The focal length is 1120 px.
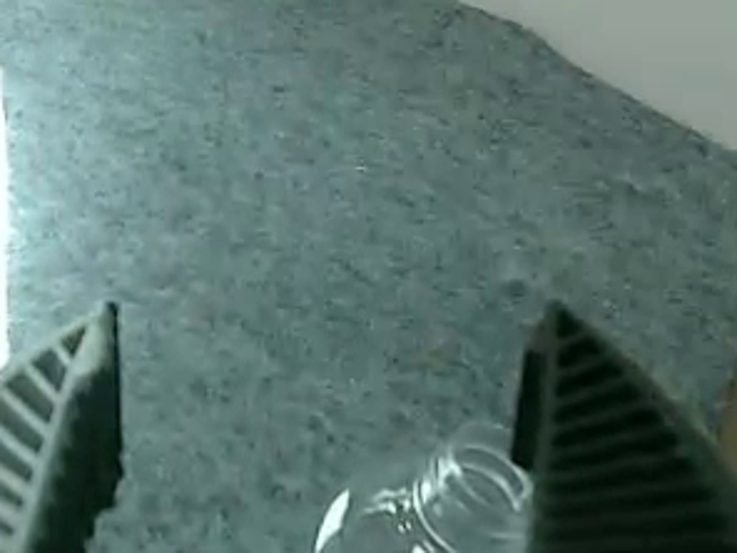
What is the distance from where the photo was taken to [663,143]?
0.499 metres

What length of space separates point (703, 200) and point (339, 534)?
24.5cm

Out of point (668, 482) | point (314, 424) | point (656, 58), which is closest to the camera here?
point (668, 482)

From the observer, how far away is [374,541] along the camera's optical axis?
0.310 metres

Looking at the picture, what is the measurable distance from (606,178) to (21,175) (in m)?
0.235

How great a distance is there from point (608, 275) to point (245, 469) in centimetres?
17.2

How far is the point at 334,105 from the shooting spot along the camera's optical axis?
1.431ft

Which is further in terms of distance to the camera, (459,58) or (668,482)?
(459,58)

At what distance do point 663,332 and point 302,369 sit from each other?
141mm

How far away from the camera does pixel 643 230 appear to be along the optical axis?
0.449 meters

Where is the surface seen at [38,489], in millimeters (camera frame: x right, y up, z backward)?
(-28, -18, -97)

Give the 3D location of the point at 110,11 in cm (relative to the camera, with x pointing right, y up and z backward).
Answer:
(-10.1, 10.4, -42.9)

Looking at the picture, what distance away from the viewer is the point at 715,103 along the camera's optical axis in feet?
1.670

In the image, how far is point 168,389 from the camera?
0.319m

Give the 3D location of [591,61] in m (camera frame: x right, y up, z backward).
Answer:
(0.101, 0.099, -0.520)

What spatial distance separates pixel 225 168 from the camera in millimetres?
390

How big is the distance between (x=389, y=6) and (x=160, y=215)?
0.189 meters

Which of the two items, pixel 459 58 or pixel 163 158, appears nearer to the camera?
pixel 163 158

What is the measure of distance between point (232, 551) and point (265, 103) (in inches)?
7.40

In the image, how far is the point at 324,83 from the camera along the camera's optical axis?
0.445 m

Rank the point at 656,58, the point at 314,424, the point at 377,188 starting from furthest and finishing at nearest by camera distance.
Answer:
the point at 656,58, the point at 377,188, the point at 314,424

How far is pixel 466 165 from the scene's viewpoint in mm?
438
